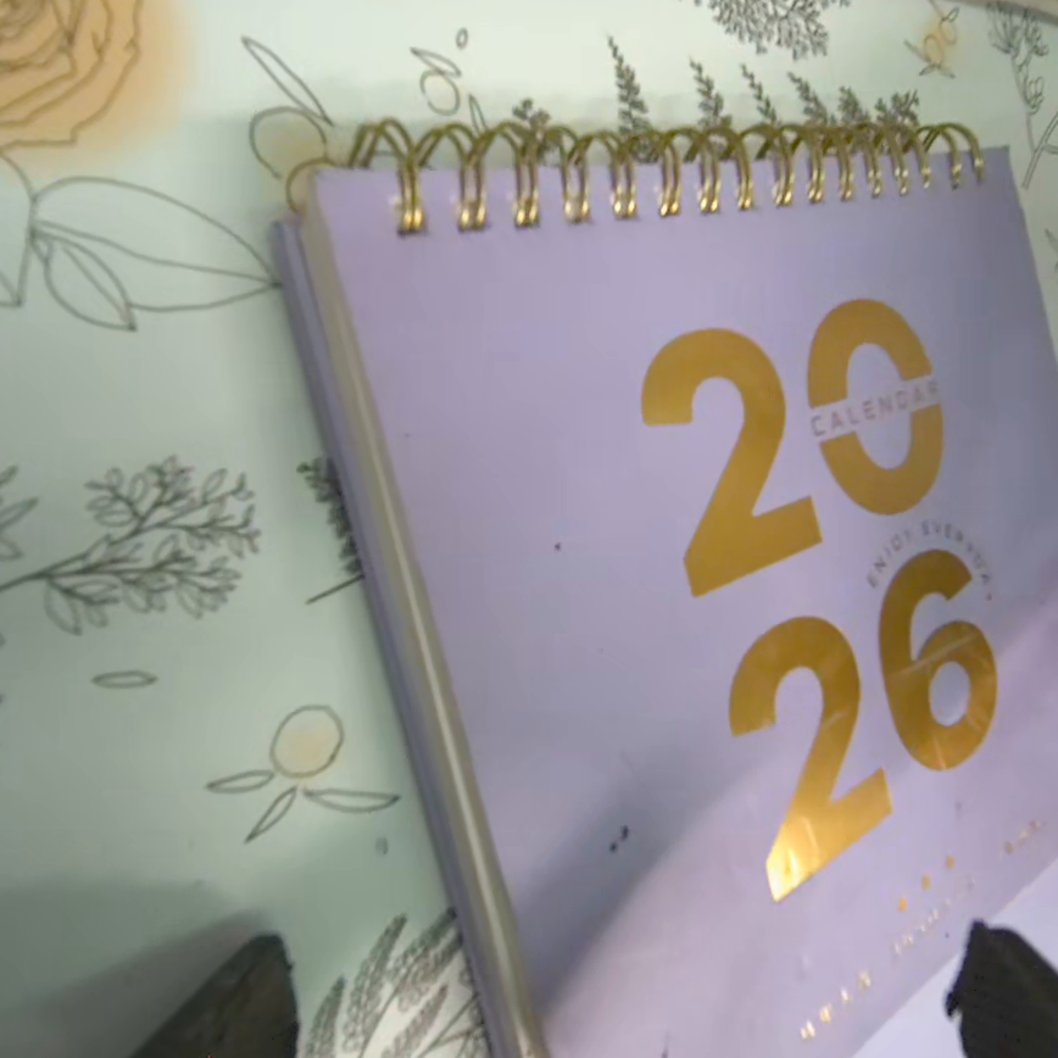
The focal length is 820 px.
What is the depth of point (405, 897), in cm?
10.7
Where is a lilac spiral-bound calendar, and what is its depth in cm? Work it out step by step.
Pixel: (701, 443)
Endpoints: (623, 141), (866, 1038)
Size in the image = √((866 − 623)² + (1038 − 141)²) = 929 px
Physical size ≈ 14.3 cm
Distance = focal length × physical size ÷ size in the image = 820 × 14.3 ÷ 929 = 12.6 cm
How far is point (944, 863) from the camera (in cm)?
15.0
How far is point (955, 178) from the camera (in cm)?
16.8
